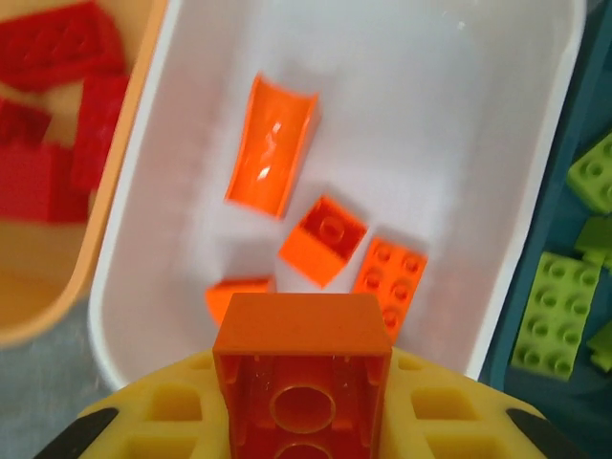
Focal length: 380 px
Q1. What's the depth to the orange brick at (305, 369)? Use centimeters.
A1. From the lens, the orange brick at (305, 369) is about 7.0 centimeters away.

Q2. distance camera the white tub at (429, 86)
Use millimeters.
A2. The white tub at (429, 86) sits 208 millimeters from the camera.

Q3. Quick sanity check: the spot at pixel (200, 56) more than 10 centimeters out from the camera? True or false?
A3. true

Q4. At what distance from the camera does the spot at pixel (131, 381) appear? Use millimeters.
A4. Looking through the camera, the spot at pixel (131, 381) is about 159 millimeters away.

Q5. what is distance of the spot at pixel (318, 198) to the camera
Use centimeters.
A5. In camera coordinates, the spot at pixel (318, 198) has a depth of 20.1 centimeters.

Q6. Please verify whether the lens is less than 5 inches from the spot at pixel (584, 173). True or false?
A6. false

